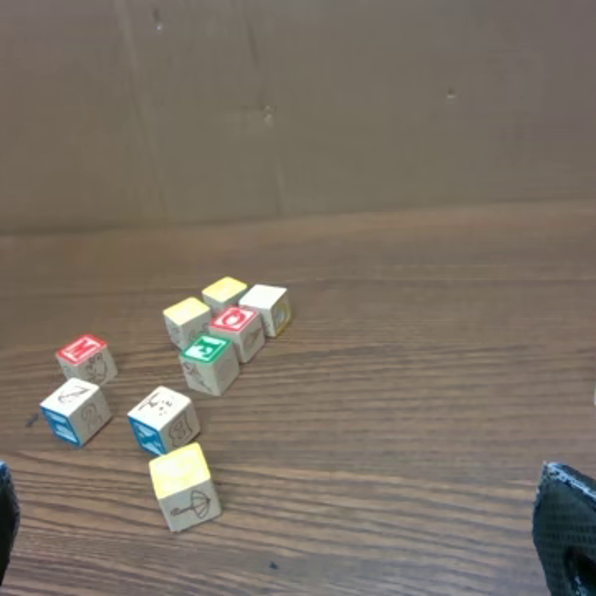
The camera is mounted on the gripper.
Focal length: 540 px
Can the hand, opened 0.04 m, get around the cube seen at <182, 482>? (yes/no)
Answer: Yes.
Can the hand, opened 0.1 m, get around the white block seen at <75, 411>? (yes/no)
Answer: Yes.
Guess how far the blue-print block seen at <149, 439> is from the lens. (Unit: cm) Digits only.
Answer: 33.8
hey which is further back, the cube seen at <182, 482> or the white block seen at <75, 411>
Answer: white block
